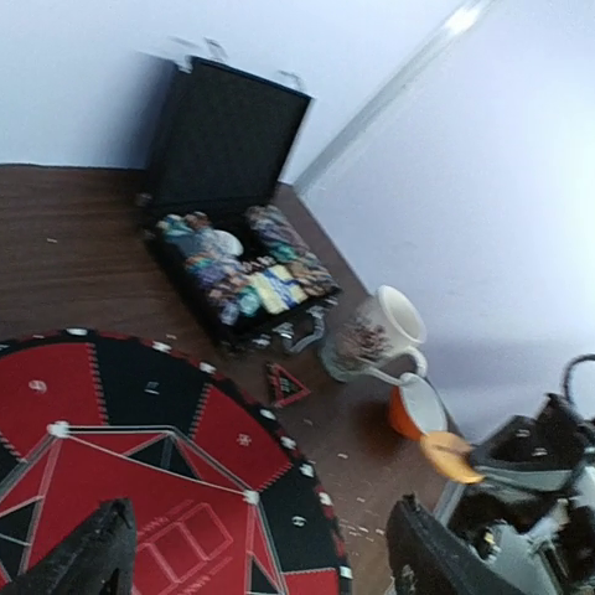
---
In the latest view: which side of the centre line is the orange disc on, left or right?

right

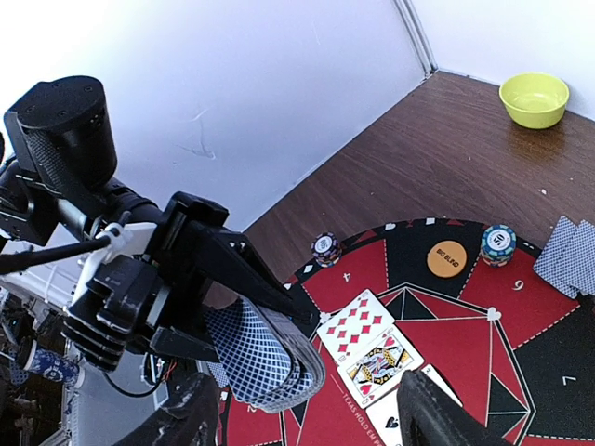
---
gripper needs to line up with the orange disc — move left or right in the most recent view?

right

